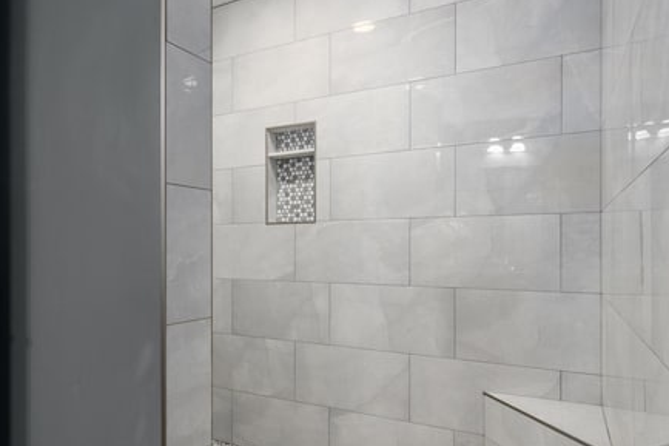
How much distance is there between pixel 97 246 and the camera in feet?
4.19

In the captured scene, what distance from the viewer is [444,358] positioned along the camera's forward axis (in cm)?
229

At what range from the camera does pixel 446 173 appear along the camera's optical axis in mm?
2330

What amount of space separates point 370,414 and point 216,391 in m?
1.09

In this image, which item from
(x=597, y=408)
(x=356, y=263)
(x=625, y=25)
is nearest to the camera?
(x=625, y=25)

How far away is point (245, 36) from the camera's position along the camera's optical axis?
300 cm

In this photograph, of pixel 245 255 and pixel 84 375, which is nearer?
pixel 84 375

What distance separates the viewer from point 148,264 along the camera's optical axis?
3.87 ft

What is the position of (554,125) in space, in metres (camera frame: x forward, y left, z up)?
(2.11, -0.97, 0.42)

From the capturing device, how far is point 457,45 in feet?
7.66

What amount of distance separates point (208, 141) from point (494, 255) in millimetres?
1466

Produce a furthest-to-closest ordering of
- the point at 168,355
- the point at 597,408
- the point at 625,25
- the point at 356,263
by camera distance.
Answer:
1. the point at 356,263
2. the point at 597,408
3. the point at 625,25
4. the point at 168,355

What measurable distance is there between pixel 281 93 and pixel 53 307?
1.86m

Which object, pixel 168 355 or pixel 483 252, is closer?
pixel 168 355

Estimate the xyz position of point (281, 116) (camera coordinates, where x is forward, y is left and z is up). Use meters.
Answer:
(2.83, 0.31, 0.62)

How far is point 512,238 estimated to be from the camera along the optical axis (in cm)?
217

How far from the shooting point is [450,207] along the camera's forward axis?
2308 millimetres

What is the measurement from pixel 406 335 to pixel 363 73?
4.59 feet

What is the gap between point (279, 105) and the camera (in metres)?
2.84

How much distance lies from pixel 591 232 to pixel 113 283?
1.86 metres

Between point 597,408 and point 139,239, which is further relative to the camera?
point 597,408

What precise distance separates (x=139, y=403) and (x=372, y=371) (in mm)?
1511

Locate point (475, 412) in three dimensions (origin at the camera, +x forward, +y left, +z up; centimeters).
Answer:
(220, -67, -90)
